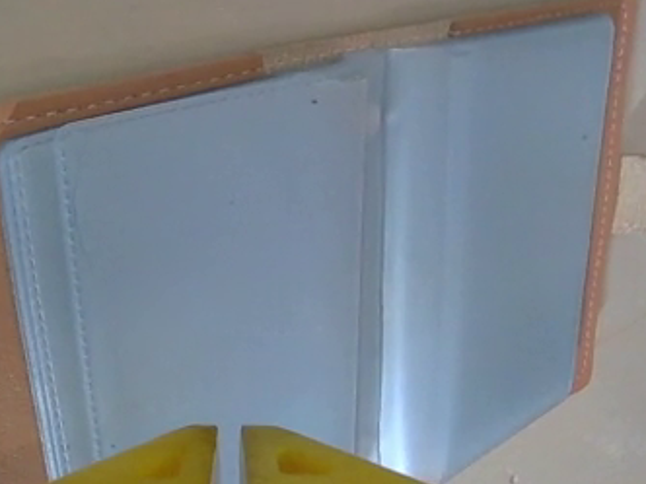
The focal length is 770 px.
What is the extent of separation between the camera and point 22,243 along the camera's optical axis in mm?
105

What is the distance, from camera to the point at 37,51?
0.101m

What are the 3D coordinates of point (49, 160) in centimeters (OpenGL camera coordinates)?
(-3.8, 1.1, -10.3)

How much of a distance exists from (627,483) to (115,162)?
8.82 inches

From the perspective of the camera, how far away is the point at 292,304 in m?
0.140

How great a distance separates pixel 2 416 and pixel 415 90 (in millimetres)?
89

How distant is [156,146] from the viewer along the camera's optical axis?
0.114m

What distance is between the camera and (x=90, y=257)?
0.367ft

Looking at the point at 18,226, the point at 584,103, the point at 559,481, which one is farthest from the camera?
the point at 559,481

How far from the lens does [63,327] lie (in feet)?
0.371

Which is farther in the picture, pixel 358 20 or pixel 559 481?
pixel 559 481

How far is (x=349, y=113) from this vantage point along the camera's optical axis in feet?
0.439

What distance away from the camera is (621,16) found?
185 millimetres

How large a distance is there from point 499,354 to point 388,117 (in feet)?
0.225

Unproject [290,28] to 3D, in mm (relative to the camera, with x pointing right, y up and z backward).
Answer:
(-5, 36, -127)

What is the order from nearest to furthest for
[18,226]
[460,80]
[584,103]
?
[18,226] < [460,80] < [584,103]

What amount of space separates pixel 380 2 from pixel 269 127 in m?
0.034

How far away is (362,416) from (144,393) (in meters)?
0.053

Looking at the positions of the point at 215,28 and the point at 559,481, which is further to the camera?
the point at 559,481

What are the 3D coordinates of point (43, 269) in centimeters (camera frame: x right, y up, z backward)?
(-4.1, -0.4, -10.8)

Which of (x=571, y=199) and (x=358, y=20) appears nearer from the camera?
(x=358, y=20)

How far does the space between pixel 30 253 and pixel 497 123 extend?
9.5cm

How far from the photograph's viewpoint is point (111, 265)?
4.51 inches
